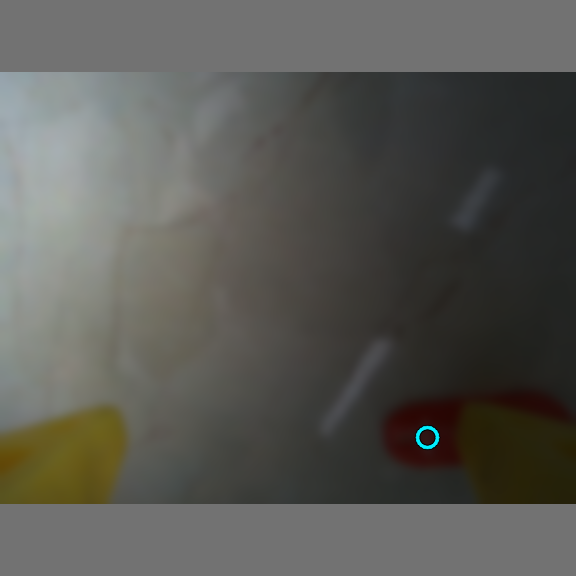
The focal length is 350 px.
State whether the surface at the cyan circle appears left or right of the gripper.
Right.
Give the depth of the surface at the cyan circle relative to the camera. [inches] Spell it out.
Four inches.
